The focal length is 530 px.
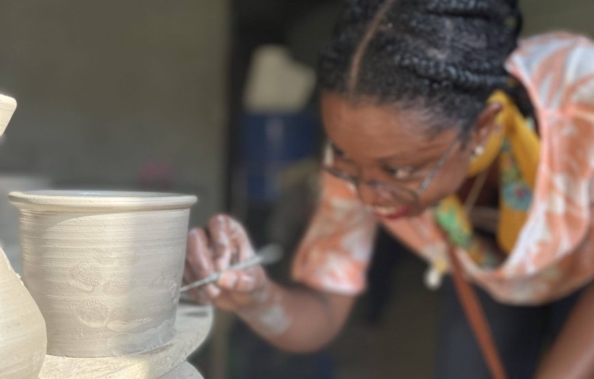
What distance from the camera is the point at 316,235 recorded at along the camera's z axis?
143cm

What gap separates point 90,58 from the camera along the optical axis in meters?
2.44

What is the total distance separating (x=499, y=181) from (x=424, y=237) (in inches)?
9.8

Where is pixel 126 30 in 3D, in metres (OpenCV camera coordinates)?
(-0.82, -0.77, 2.54)

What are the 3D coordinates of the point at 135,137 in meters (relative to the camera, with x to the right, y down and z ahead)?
(-0.80, -0.26, 2.61)

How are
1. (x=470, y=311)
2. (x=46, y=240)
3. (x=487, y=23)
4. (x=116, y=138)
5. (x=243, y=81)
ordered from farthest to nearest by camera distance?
(x=243, y=81) → (x=116, y=138) → (x=470, y=311) → (x=487, y=23) → (x=46, y=240)

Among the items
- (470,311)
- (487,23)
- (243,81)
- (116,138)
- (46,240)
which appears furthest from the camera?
(243,81)

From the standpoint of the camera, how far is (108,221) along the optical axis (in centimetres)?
68

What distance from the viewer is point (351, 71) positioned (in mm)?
983

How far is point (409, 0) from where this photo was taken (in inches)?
38.9

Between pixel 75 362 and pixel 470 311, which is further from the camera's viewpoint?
pixel 470 311

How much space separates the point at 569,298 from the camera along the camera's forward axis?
1.48 meters

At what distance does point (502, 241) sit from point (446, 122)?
50cm

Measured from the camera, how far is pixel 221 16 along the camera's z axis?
2.77 metres

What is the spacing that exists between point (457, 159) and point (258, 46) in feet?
11.4

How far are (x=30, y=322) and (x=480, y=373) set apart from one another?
1384 mm

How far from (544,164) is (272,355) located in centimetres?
208

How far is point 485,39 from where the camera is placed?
3.38ft

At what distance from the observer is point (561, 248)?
45.3 inches

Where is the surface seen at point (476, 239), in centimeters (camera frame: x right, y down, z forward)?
(49, 14, 143)

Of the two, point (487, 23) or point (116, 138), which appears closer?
point (487, 23)

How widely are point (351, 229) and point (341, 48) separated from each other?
1.80ft

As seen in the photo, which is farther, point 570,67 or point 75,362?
point 570,67
